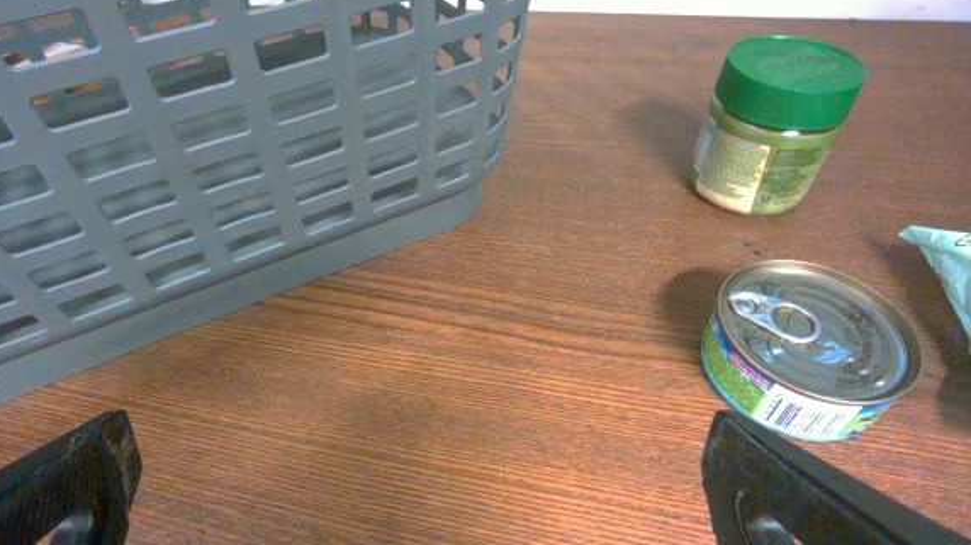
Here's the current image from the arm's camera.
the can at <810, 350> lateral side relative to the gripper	Right.
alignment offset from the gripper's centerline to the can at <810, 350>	0.161 m to the right; 0.066 m down.
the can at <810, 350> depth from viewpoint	0.227 m.
